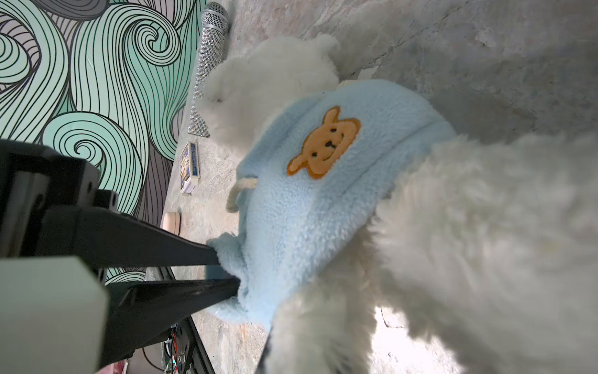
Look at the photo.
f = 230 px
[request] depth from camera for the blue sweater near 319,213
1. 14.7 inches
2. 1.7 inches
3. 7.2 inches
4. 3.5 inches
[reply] 4.
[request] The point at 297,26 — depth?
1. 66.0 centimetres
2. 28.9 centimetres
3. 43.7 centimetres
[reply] 2.
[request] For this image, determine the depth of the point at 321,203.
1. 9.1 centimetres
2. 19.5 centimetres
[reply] 1.
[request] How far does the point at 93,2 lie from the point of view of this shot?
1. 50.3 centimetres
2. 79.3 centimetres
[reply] 1.
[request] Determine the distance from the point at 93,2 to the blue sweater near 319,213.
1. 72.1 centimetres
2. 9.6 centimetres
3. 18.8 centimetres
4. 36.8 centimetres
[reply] 1.
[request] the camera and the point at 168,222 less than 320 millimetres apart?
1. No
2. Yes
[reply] 1.
